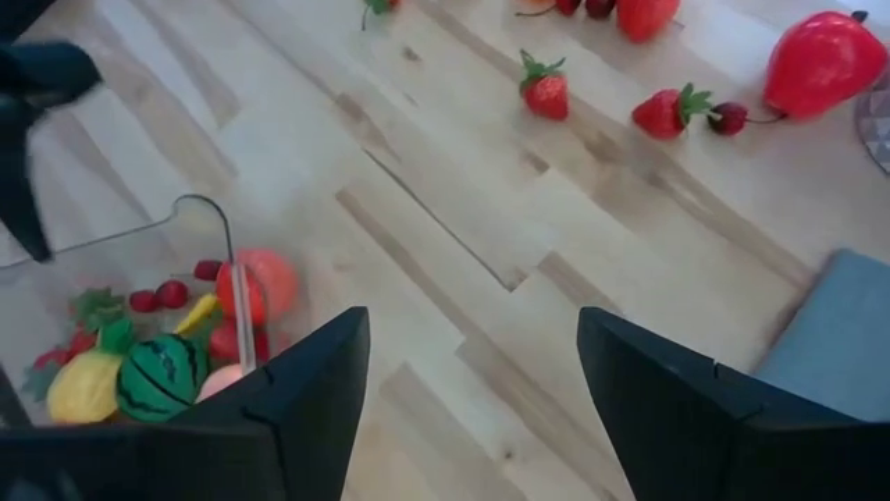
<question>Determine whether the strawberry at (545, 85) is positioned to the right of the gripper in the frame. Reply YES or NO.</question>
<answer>YES</answer>
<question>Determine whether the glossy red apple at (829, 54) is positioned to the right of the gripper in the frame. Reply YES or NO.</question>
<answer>YES</answer>
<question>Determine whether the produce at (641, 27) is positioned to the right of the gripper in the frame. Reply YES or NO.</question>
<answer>YES</answer>
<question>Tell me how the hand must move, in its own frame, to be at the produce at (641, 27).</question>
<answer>13.2 cm right, 9.0 cm up and 26.2 cm forward</answer>
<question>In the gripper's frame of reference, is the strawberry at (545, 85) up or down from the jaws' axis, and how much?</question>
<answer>5.1 cm up</answer>
